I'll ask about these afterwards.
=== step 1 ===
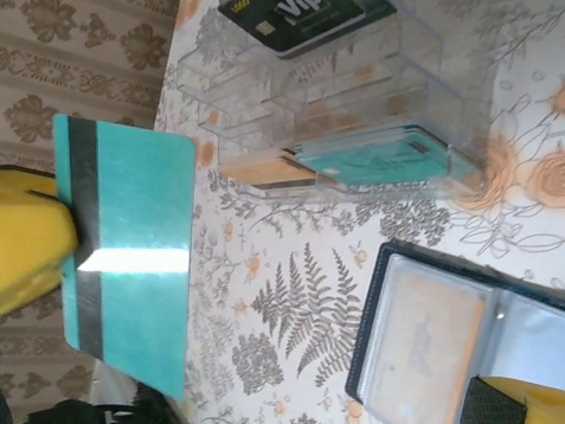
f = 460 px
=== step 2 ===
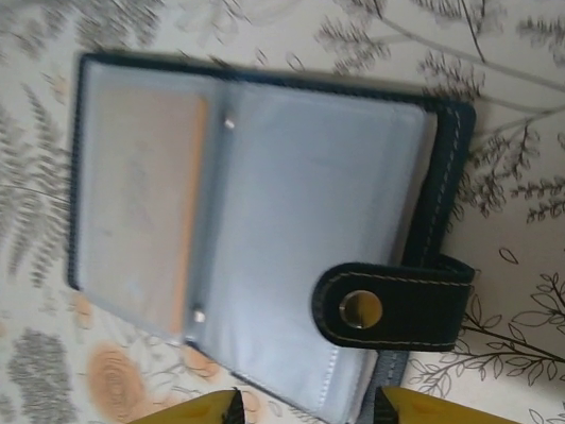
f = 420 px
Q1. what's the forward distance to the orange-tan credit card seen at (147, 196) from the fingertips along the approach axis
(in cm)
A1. 8.0 centimetres

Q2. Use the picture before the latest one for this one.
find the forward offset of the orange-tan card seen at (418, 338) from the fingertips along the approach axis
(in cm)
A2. 13.3 centimetres

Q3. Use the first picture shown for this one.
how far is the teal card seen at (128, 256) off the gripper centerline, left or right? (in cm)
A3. left by 3.3 centimetres

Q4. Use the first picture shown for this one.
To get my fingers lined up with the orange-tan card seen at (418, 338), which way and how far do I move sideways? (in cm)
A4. right by 10.2 centimetres

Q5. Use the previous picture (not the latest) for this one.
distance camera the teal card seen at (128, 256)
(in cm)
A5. 14.3 centimetres

